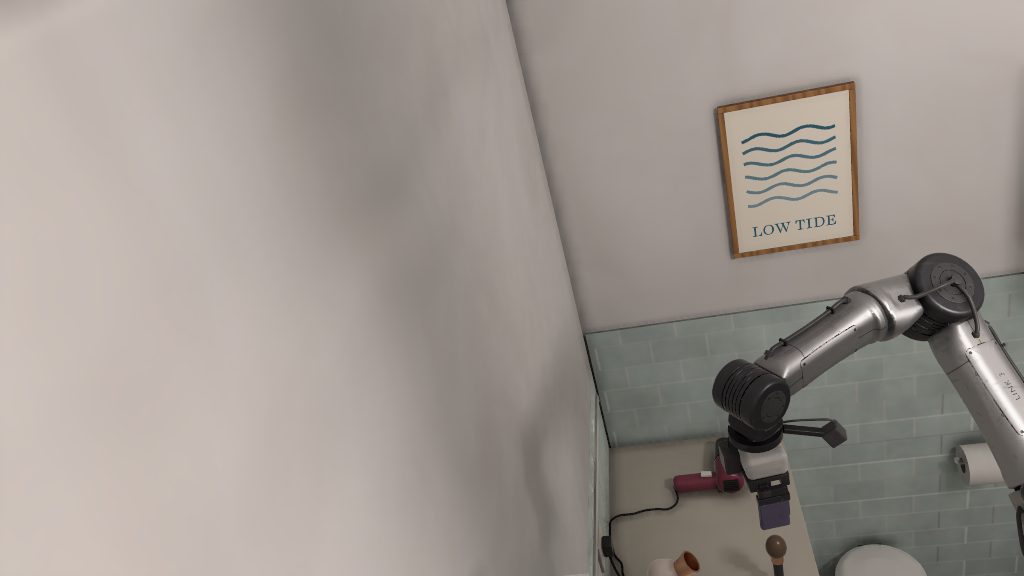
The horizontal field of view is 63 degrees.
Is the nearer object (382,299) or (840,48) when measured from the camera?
(382,299)

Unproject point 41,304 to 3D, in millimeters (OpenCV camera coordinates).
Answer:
(-214, 7, 379)

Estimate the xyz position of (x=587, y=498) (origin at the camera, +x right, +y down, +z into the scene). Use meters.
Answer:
(0.173, 0.483, 1.915)

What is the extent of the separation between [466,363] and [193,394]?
603 mm

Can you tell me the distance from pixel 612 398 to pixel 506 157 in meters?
1.029

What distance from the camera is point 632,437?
2443 millimetres

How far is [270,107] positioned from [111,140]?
0.201 m

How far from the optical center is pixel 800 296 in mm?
2153

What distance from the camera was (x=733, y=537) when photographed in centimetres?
208.8

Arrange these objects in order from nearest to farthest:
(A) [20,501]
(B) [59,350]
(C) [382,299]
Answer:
1. (A) [20,501]
2. (B) [59,350]
3. (C) [382,299]

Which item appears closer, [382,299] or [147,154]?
[147,154]

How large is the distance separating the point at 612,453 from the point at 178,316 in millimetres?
2080

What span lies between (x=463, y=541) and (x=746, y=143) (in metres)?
1.317

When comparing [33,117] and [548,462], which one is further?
[548,462]

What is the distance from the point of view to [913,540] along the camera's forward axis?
100.51 inches

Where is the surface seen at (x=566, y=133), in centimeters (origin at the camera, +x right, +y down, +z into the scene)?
(12.9, -36.7, 198.1)

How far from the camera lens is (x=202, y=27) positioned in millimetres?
554

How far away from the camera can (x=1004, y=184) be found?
76.64 inches

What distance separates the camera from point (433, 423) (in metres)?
0.904

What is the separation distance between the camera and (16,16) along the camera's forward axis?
1.281ft

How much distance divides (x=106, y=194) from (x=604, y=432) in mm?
2105

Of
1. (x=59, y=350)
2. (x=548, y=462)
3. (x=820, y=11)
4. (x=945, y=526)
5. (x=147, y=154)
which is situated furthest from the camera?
(x=945, y=526)

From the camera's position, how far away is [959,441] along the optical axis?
2339 mm
